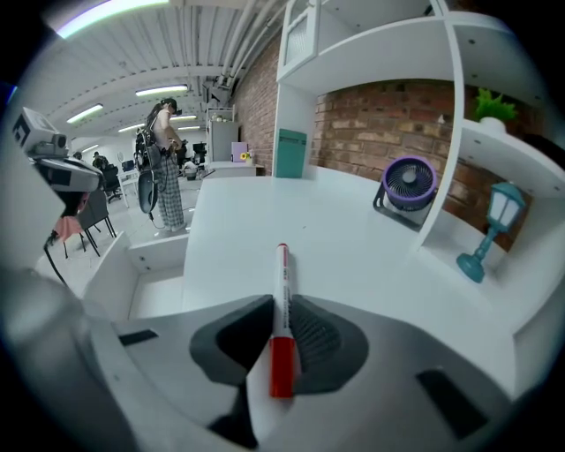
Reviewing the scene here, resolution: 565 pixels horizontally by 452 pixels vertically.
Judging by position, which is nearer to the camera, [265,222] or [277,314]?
[277,314]

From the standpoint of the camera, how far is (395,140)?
38.3 centimetres

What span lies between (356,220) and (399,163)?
0.240 m

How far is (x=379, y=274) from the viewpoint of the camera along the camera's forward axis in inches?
5.63

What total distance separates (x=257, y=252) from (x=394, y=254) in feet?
0.707

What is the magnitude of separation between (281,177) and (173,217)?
4.868 feet

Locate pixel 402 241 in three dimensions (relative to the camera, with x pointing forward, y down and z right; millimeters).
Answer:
(217, 26, 238)

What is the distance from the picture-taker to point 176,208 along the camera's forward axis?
1338mm

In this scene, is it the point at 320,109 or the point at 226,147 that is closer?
the point at 320,109

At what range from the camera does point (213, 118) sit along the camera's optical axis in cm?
185.1

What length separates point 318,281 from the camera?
0.135 metres

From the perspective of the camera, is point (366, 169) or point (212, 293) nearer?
point (212, 293)

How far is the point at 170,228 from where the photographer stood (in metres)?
1.397

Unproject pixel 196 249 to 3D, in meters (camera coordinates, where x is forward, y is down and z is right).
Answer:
(0.160, 0.028, -0.118)

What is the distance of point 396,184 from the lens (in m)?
0.300

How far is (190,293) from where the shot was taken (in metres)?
0.106

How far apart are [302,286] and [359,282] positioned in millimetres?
68

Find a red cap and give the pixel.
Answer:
[282,366]
